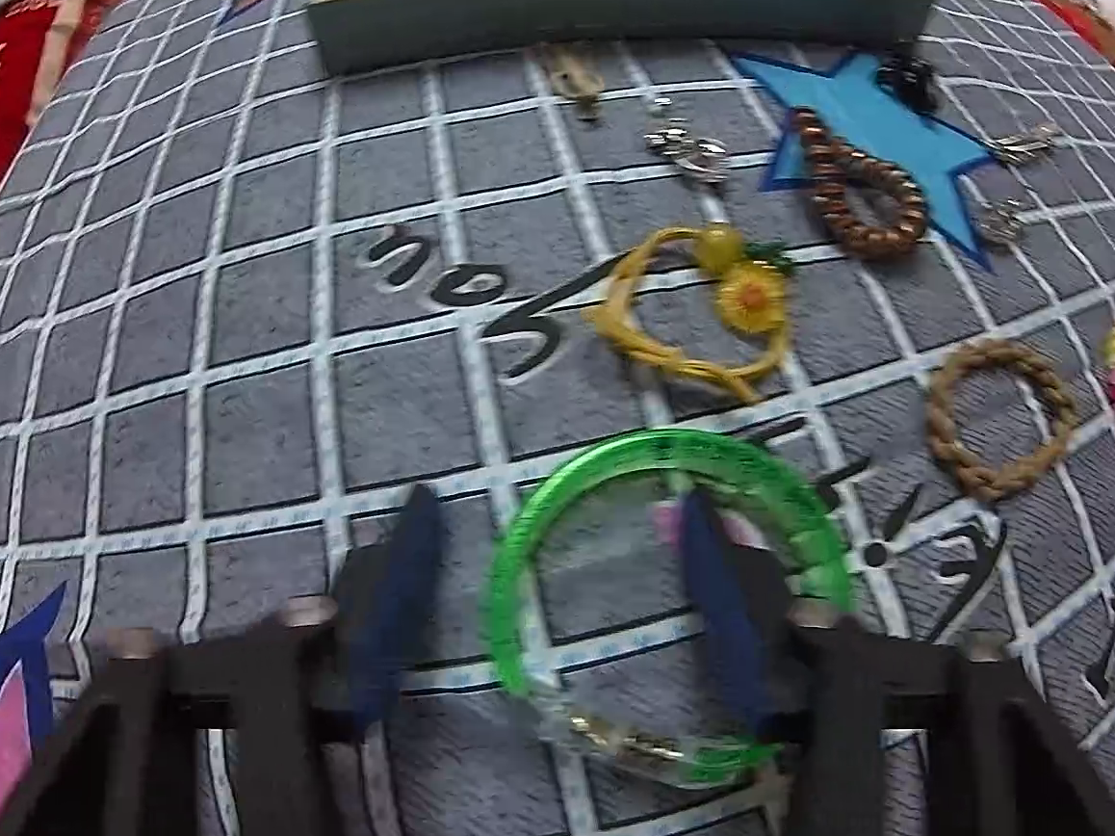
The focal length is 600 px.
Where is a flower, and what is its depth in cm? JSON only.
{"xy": [754, 293], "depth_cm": 14.8}
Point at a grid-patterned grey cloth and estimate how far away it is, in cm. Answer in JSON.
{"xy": [187, 384], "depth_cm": 14.2}
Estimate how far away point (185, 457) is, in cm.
13.1
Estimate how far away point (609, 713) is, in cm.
10.4
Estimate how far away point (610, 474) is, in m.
0.129
